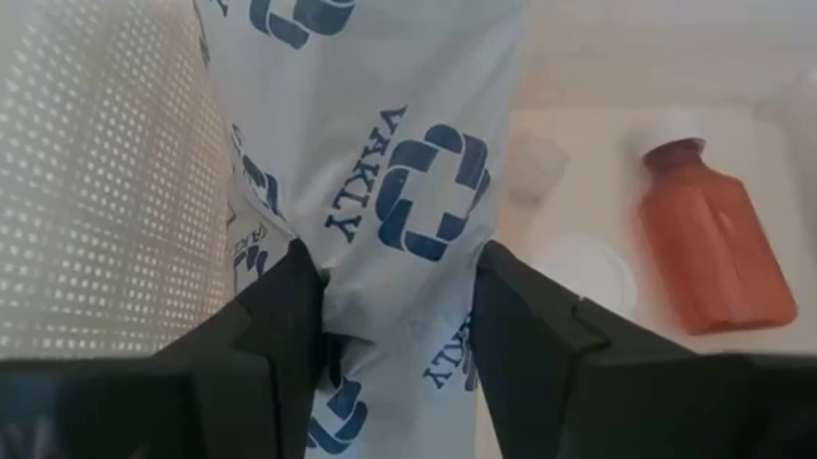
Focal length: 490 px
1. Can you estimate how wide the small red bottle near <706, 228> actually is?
Approx. 0.051m.
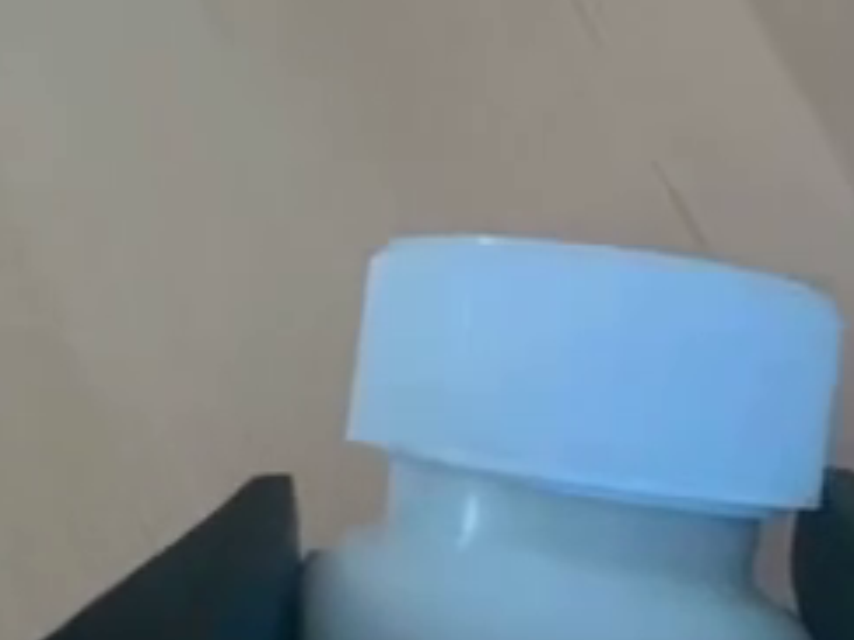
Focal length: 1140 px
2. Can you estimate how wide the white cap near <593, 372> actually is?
Approx. 0.019m.
